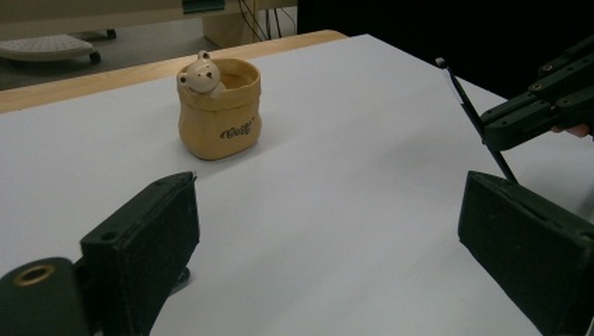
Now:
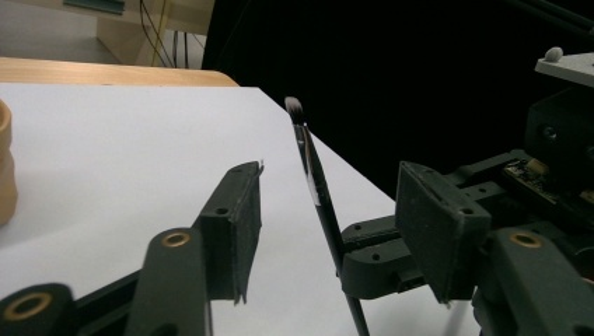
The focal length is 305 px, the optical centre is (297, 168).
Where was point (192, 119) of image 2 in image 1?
[328, 68]
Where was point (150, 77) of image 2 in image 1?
[283, 46]
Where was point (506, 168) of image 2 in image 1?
moved
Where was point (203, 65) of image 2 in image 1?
[298, 30]
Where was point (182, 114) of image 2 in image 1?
[319, 66]
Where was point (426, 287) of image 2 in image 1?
[569, 168]
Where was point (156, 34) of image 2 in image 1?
[252, 17]
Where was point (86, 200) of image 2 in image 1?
[288, 127]
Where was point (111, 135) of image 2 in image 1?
[282, 87]
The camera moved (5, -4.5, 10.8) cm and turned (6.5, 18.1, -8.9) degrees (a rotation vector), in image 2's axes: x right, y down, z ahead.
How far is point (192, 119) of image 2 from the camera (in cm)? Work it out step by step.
Match in image 1: (328, 68)
Lens distortion: small
Without the rotation = (328, 68) rotated by (-6.5, -18.1, 8.9) degrees = (244, 103)
Shift in x = 244 - 192 = 52 px
Pixels from centre = 244 - 297 = -53 px
Depth = (focal length * move right - pixels from centre * move ahead) / shift = (305 * 5 - (-53) * 10.8) / 52 = (1525 - (-572.4)) / 52 = 2097.4 / 52 = 40.3 cm
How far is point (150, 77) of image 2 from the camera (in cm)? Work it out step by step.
Match in image 1: (283, 46)
Lens distortion: small
Without the rotation = (283, 46) rotated by (-6.5, -18.1, 8.9) degrees = (202, 71)
Shift in x = 202 - 150 = 52 px
Pixels from centre = 202 - 297 = -95 px
Depth = (focal length * move right - pixels from centre * move ahead) / shift = (305 * 5 - (-95) * 10.8) / 52 = (1525 - (-1026)) / 52 = 2551 / 52 = 49.1 cm
